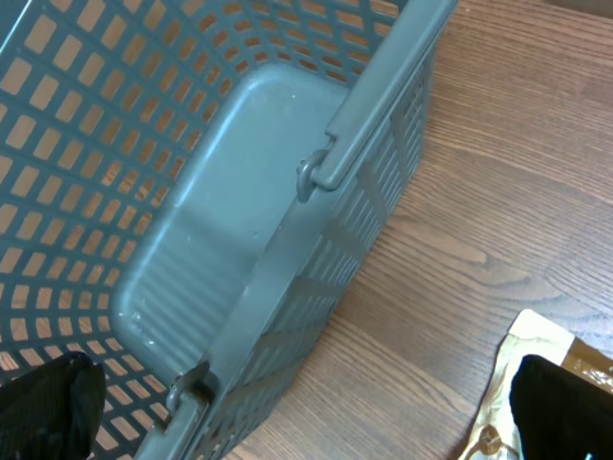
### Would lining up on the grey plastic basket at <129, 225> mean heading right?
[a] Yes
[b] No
b

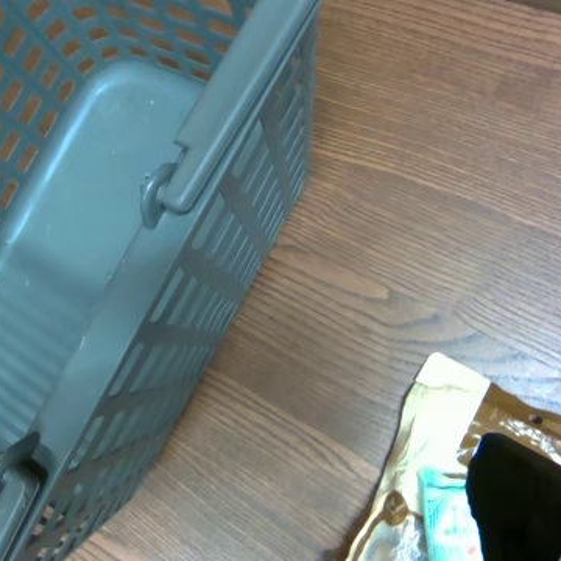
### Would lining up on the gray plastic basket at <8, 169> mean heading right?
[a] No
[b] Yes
a

